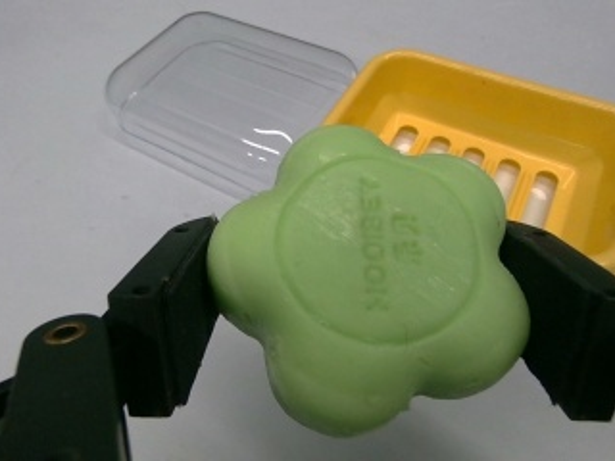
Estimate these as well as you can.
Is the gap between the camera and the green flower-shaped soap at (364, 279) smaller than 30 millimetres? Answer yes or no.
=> No.
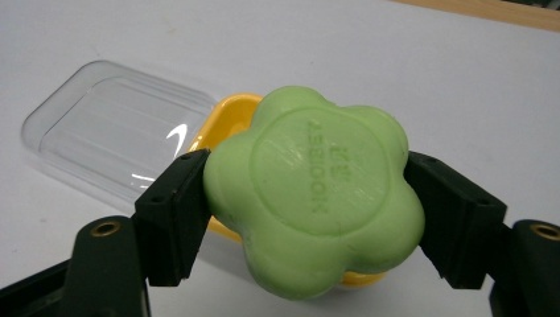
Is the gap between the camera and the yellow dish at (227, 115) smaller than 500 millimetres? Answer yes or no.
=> Yes.
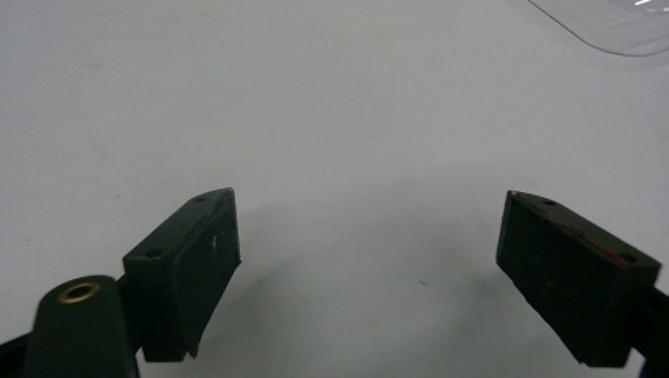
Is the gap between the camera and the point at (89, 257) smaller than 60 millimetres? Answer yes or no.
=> No.
